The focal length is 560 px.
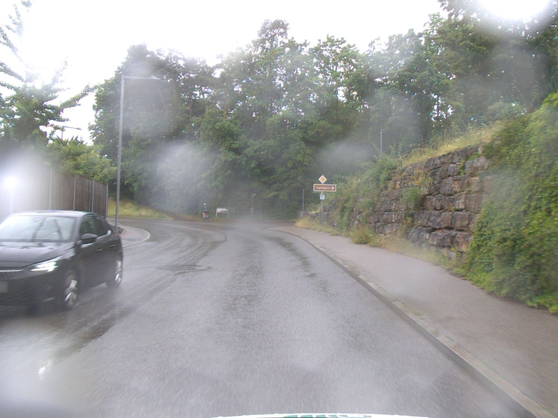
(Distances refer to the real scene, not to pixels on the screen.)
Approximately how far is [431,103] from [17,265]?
43.3 metres

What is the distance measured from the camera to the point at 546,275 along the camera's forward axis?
26.9ft

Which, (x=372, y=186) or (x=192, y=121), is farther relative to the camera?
(x=192, y=121)

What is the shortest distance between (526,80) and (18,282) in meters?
23.6

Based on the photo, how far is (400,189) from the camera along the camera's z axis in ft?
72.9

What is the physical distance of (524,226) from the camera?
28.6 feet

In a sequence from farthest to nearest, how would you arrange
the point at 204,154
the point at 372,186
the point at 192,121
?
the point at 192,121 > the point at 204,154 > the point at 372,186

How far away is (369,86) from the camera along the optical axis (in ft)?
164

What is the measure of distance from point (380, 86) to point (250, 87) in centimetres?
1386

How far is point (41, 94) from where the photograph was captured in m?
24.5

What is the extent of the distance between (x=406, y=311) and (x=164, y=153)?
6482 centimetres

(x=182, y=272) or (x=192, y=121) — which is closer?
(x=182, y=272)

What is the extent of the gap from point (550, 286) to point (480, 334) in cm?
257

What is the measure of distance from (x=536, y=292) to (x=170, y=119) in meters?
65.8

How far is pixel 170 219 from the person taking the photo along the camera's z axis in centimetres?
5934

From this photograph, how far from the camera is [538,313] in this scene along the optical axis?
7.64 metres

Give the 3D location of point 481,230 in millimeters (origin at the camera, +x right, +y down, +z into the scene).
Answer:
(4443, 460, 12246)

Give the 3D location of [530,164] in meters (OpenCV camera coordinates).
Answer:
(4.69, -0.79, 10.36)

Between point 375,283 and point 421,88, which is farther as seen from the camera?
point 421,88

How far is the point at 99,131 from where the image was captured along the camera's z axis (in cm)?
7717

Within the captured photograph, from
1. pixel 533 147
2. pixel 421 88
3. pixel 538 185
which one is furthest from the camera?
pixel 421 88

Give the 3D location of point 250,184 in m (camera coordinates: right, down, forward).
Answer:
(-2.88, -2.42, 57.39)

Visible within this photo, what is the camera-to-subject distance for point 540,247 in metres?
8.34
